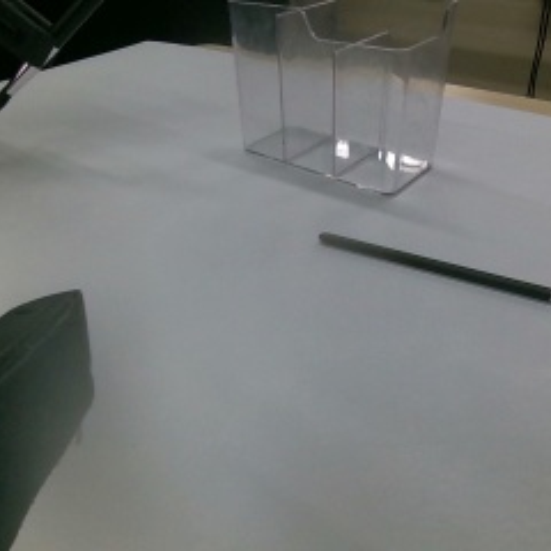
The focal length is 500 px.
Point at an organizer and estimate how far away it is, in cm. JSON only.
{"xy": [340, 81], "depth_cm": 28.2}
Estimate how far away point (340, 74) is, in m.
0.280
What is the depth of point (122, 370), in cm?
20.2
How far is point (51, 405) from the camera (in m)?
0.072
